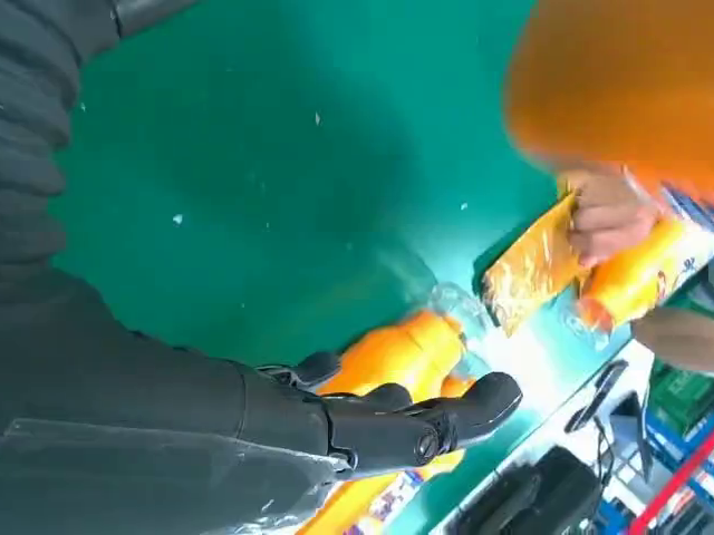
When you look at this photo, can you tell me which of the two, the spot at (582, 225) or the spot at (673, 378), is positioned farther away from the camera that took it?
1) the spot at (582, 225) 2) the spot at (673, 378)
2
Give the depth of the spot at (575, 252) relative to the camera.
1) 48 cm 2) 33 cm
1
Give me the range from the camera to the spot at (605, 204).
1) 91 cm 2) 44 cm 3) 191 cm 4) 21 cm
2
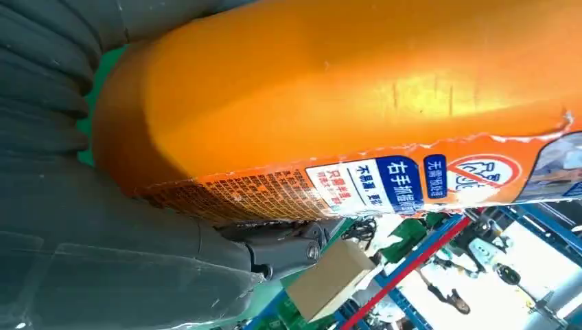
Give the depth of the spot at (433, 238) relative to the camera.
1) 72 cm 2) 445 cm 3) 132 cm 4) 243 cm
4
Give me the range from the camera to the spot at (454, 227).
1) 78 cm 2) 411 cm 3) 236 cm 4) 136 cm
3
